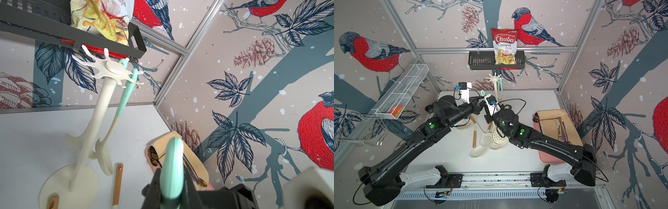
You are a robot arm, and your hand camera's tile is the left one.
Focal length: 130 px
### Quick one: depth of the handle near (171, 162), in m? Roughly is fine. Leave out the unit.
0.07

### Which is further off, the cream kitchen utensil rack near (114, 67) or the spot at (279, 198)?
spot at (279, 198)

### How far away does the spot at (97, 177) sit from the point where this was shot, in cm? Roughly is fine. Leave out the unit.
44

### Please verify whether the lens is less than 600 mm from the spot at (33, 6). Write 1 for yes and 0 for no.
1

